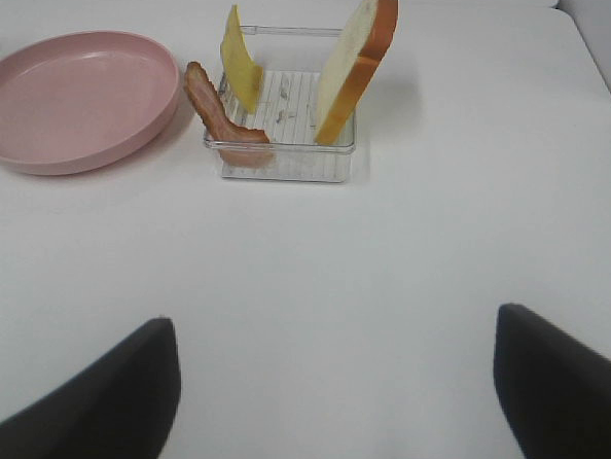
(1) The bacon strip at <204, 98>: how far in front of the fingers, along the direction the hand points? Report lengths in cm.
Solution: 34.7 centimeters
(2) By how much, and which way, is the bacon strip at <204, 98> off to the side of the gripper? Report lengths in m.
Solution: left by 0.100 meters
